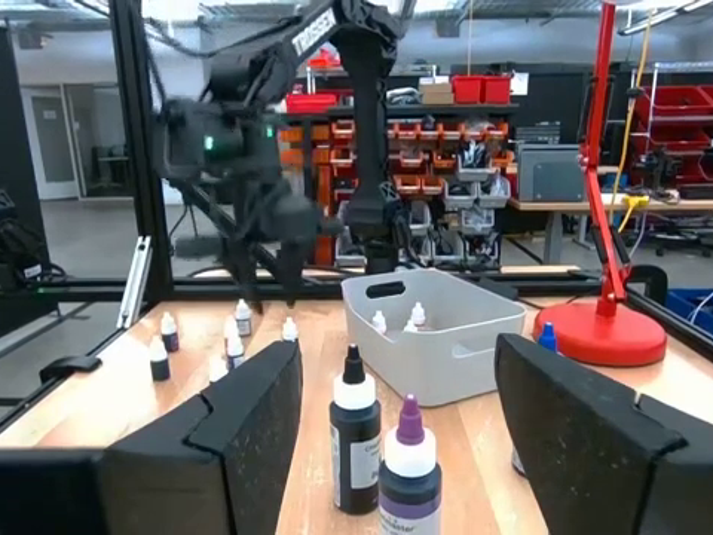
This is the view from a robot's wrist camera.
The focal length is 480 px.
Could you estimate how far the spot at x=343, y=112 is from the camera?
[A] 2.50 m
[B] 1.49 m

A

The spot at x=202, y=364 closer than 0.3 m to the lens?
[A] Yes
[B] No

B

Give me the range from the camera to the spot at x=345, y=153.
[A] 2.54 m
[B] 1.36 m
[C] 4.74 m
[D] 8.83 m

A

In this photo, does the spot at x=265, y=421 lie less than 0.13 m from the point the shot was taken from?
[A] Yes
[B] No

A

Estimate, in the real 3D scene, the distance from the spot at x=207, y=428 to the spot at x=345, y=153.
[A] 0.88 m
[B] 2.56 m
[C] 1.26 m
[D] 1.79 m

B

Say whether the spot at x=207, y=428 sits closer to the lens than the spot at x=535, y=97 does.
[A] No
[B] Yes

B

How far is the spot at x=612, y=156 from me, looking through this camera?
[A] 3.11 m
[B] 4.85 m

A

